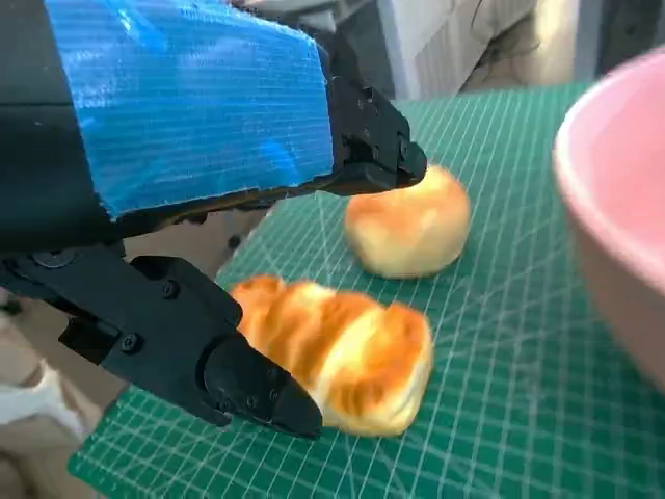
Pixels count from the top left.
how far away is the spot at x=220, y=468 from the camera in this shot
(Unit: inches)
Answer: 7.3 inches
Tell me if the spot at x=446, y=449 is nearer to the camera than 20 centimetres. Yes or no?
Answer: yes
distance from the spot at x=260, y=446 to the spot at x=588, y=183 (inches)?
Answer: 7.2 inches
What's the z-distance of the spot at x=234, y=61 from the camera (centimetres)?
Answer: 6.3 centimetres
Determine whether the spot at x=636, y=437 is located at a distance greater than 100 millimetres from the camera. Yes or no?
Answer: yes
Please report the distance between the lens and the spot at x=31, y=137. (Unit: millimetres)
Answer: 47 millimetres
